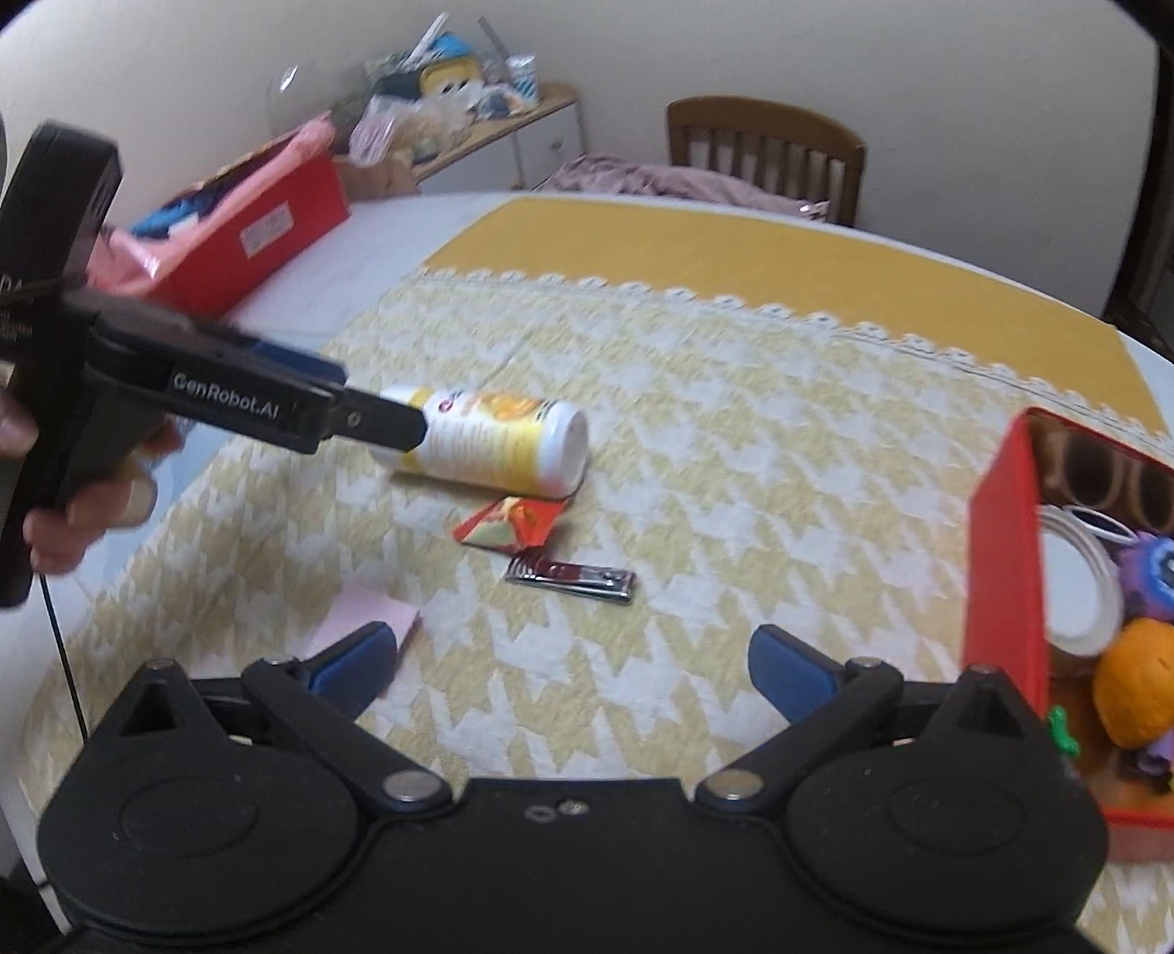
<question>Compared to 1 centimetre, is the small red wrapper wider? True or false?</question>
<answer>True</answer>
<question>Quick one: depth of the red box at (1004, 610)?</question>
<answer>16 centimetres</answer>
